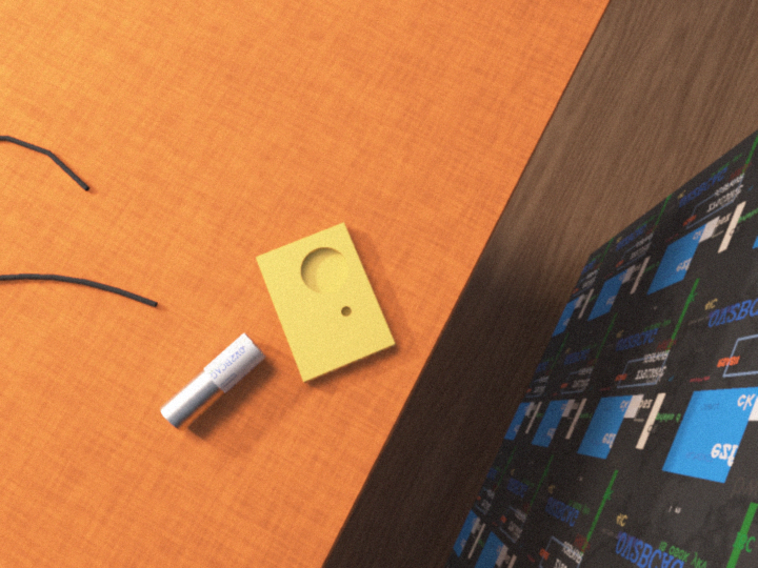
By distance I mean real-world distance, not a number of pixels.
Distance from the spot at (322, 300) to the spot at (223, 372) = 3 inches
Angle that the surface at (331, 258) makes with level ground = 0°
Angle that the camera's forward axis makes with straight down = 12°
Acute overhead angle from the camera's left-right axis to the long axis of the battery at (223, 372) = 43°
